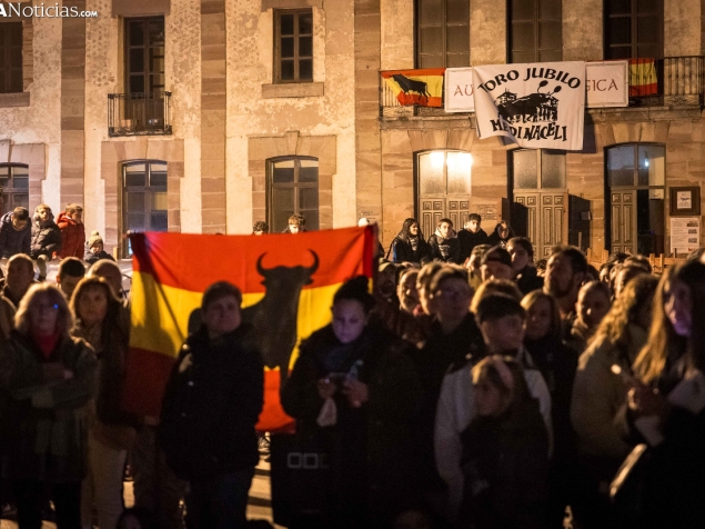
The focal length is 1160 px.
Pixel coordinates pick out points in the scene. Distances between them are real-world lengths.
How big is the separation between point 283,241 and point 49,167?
18293mm

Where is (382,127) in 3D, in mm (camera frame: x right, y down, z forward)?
(601, -2749, 23224)

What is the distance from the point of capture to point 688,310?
4891 mm

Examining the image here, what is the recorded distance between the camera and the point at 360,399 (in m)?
6.31

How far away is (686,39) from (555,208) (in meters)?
4.08

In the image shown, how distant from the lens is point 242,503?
249 inches

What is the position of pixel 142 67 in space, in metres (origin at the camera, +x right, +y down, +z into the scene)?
(-4.46, -4.19, 24.61)

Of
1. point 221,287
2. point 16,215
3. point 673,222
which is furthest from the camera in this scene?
point 673,222

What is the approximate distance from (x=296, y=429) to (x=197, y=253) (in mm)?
1522

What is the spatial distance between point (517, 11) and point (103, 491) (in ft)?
59.0

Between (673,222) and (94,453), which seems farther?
(673,222)

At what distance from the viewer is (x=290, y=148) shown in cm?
2380

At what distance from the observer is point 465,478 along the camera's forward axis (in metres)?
5.71

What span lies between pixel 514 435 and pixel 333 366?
4.05 feet

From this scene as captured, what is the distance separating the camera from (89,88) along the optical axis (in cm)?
2442

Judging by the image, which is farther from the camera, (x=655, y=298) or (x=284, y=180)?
(x=284, y=180)

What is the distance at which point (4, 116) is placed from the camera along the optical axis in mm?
24799

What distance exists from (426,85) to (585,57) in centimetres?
315

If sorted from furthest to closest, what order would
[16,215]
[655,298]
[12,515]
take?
[16,215], [12,515], [655,298]

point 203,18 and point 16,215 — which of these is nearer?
point 16,215

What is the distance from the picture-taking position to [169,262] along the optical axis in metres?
7.51

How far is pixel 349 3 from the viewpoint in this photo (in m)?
23.6

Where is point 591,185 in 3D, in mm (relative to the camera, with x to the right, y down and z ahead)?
(4685, -1558, 22773)
